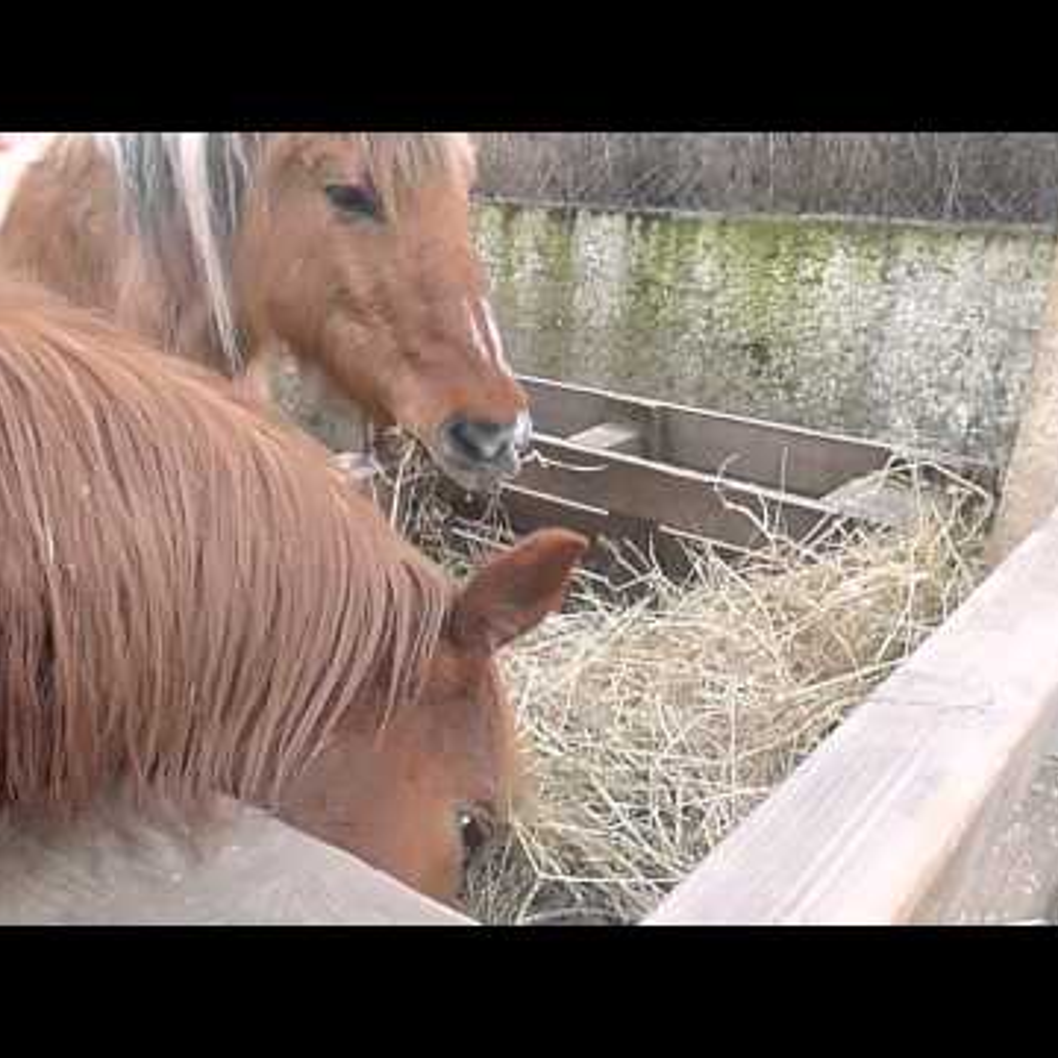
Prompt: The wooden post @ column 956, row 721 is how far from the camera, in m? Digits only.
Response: 1.17

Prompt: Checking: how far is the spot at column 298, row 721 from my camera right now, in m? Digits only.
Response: 1.33

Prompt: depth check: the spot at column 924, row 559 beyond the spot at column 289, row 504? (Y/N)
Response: Y

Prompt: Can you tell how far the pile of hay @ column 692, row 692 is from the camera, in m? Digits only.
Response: 2.38

